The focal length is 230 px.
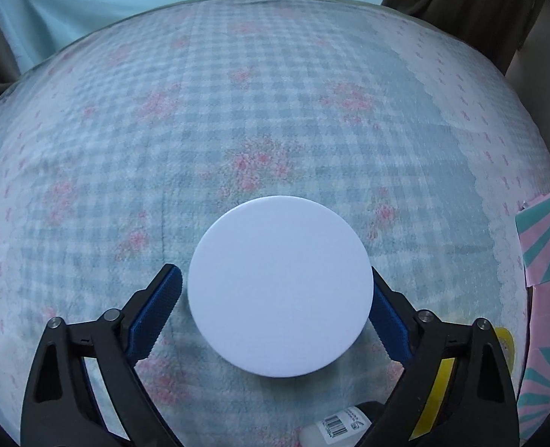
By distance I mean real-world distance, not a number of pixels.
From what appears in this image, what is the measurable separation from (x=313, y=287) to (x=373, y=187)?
9.8 centimetres

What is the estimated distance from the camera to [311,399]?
0.106 metres

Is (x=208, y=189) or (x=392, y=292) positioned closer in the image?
(x=392, y=292)

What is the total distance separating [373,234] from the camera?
13.7 cm

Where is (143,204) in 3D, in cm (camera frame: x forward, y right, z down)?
(13.3, -8.5, -1.1)

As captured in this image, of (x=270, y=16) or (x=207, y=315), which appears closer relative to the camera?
(x=207, y=315)

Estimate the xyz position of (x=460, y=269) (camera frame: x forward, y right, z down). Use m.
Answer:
(0.131, 0.140, 0.038)

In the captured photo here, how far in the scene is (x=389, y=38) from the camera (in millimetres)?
222

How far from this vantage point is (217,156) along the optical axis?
14.7 cm

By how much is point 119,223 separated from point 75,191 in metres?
0.060

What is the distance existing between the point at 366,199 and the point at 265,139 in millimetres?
79

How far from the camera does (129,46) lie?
195 mm

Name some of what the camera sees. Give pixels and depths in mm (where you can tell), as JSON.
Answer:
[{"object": "pale blue curtain", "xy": [148, 1]}, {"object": "blue-and-white checked cover", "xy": [270, 118], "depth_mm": 159}]

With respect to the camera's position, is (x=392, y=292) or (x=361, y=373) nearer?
(x=392, y=292)

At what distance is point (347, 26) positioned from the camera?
22.1 cm

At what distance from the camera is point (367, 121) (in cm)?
16.4

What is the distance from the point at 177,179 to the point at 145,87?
11.9cm

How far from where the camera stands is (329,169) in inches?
5.83
